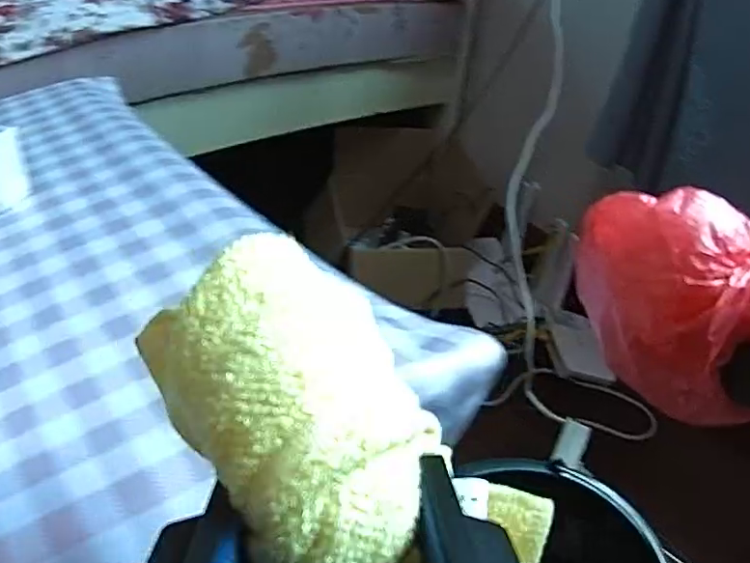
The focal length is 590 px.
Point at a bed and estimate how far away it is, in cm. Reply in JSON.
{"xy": [119, 14], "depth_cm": 60.8}
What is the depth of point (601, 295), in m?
0.15
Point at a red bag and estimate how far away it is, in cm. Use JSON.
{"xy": [698, 304], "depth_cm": 13.5}
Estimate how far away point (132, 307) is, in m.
0.27
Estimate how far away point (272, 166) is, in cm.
109.2
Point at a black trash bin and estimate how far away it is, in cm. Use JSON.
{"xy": [621, 536], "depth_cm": 41.6}
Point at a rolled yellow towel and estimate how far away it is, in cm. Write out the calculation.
Location: (292, 410)
Endpoints: (226, 487), (413, 392)
Apparent size = √((413 − 226)² + (487 − 392)²) = 210 px
Real size ≈ 3.9 cm
Depth = focal length × real size ÷ apparent size = 590 × 3.9 ÷ 210 = 11.0 cm
